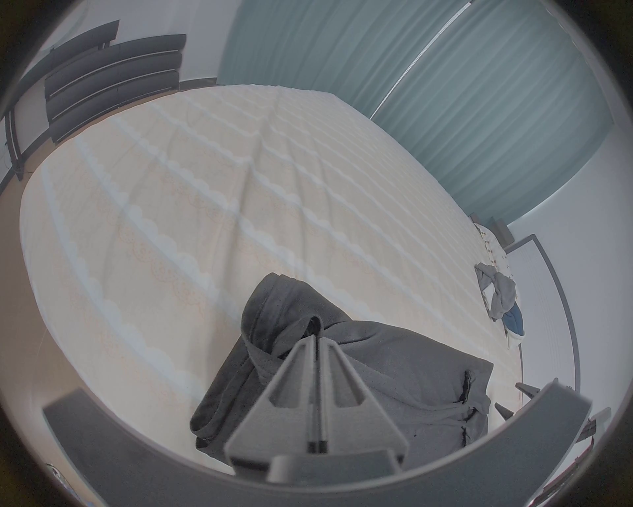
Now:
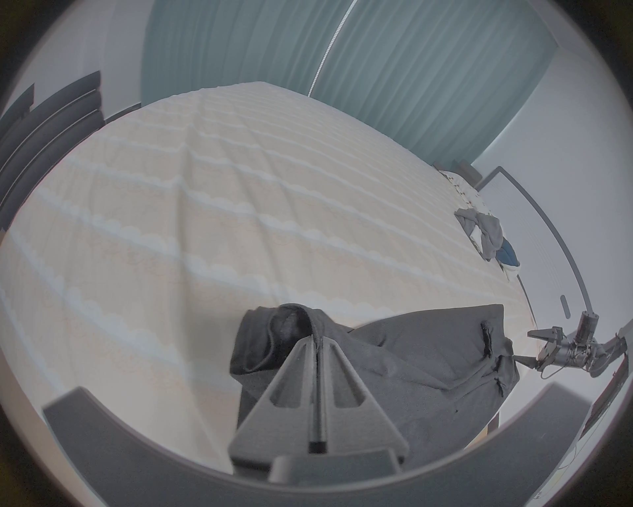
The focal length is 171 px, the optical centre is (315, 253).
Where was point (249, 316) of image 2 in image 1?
[274, 274]
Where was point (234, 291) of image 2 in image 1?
[269, 254]
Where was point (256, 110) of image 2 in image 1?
[321, 121]
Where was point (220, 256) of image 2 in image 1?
[266, 226]
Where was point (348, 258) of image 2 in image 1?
[362, 265]
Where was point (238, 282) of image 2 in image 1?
[273, 249]
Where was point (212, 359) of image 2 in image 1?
[234, 294]
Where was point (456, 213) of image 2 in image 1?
[476, 266]
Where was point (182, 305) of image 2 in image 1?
[227, 249]
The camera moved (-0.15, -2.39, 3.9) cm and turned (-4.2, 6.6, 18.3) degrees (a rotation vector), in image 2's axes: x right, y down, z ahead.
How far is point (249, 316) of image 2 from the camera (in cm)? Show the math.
Same point in image 1: (274, 274)
Lens distortion: small
Without the rotation = (274, 274) rotated by (4.2, -6.6, -18.3) degrees = (260, 277)
Parallax in y = 277 - 316 = -39 px
Pixels from centre = 277 - 253 = 24 px
Depth = (focal length * move down - pixels from centre * move ahead) / parallax = (171 * (-2.39) - 24 * 3.9) / (-39) = (-408.69 - 93.6) / (-39) = -502.29 / (-39) = 12.9 cm
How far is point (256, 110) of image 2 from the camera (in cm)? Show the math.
Same point in image 1: (321, 121)
Lens distortion: too large to triangulate
Depth ~ 36.8 cm
